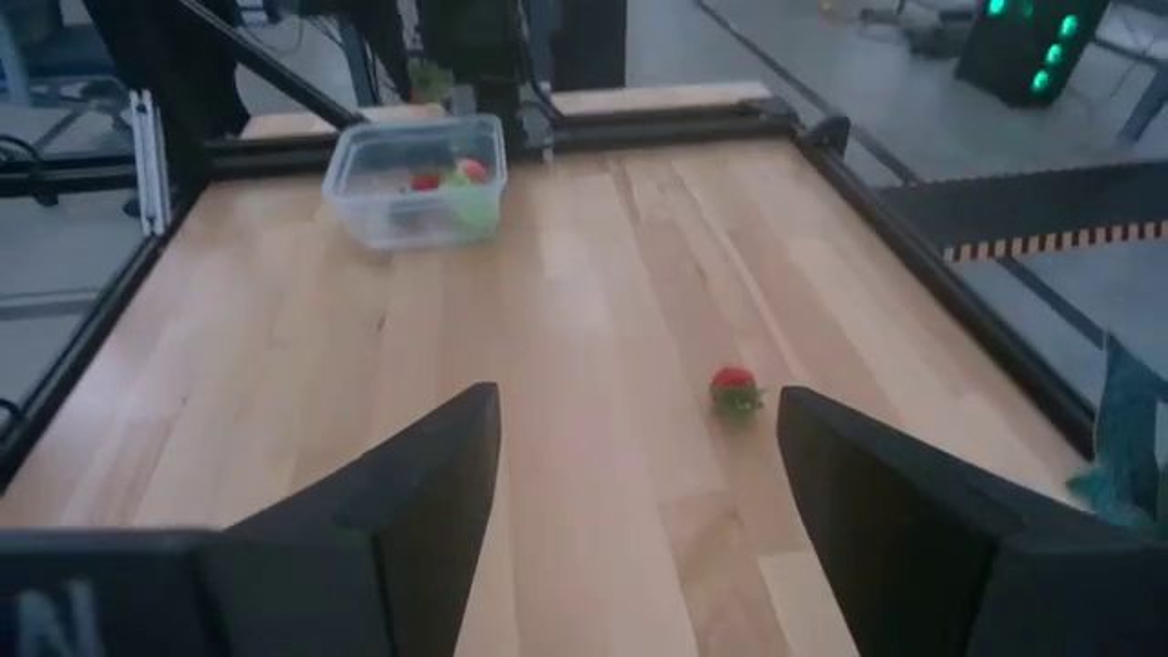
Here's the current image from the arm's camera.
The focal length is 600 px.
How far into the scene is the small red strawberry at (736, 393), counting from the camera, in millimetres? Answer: about 420 millimetres
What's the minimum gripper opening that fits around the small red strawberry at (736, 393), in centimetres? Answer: about 3.6 centimetres
